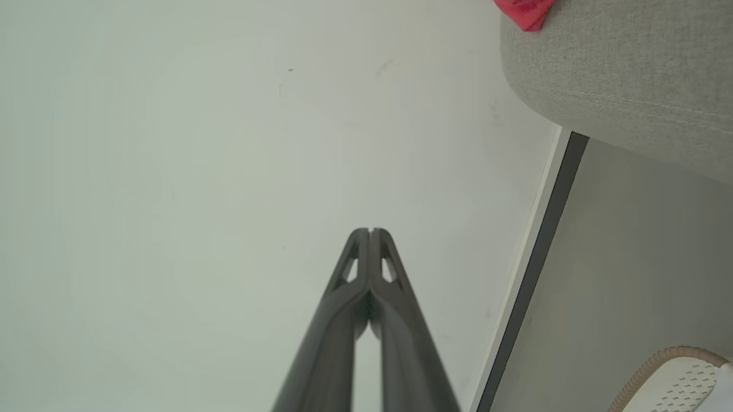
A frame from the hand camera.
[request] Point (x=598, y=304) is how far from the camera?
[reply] Close to 614 mm.
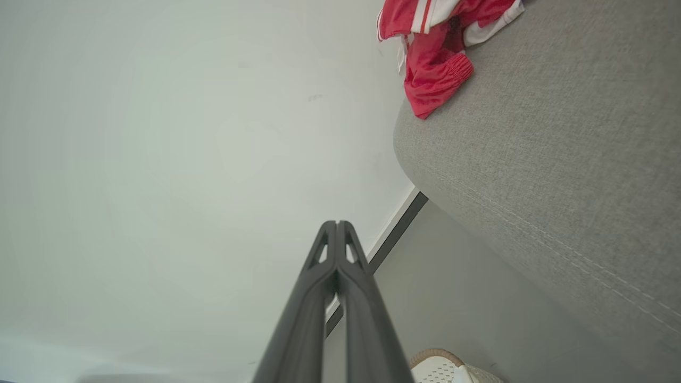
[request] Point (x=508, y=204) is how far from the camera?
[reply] Close to 202 mm.
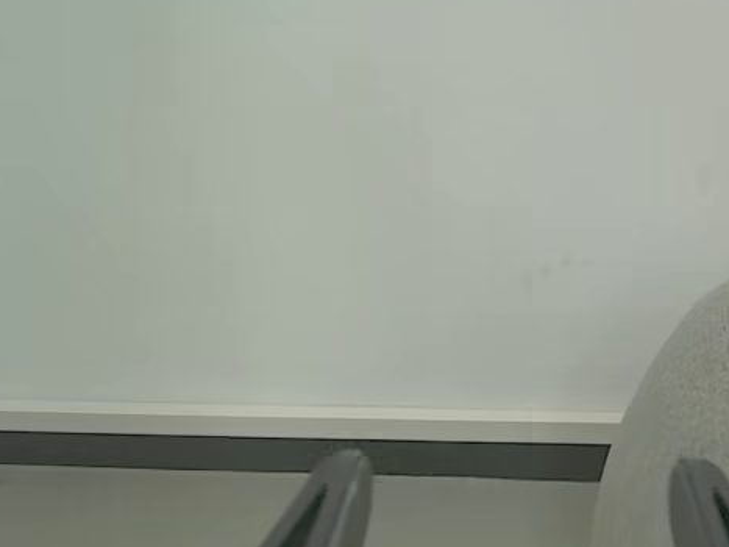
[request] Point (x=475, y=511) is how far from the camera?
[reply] Close to 612 mm.
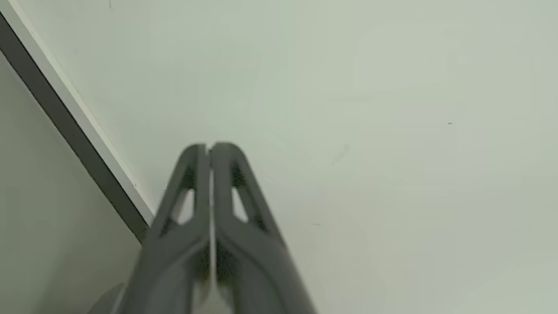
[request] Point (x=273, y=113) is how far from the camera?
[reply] Close to 768 mm.
